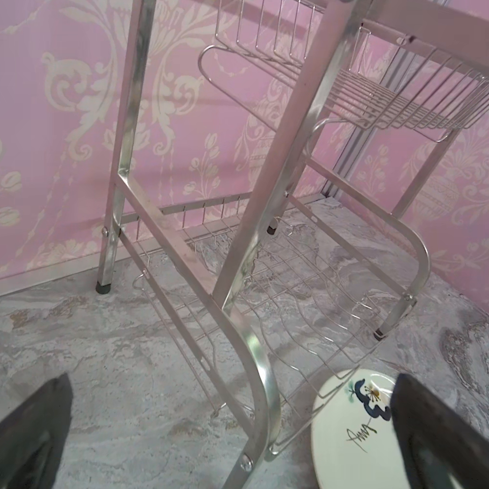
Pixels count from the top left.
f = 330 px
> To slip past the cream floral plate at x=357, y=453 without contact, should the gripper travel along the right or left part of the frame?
Left
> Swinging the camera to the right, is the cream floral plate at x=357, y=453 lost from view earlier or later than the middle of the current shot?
Later
